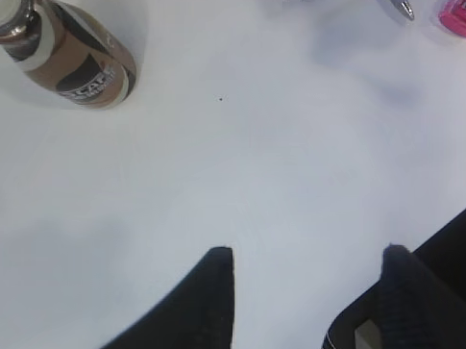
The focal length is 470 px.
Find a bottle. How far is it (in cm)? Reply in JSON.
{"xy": [65, 51], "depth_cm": 28.2}
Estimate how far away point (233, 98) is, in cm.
38.6
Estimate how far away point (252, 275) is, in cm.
37.2
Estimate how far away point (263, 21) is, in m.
0.393
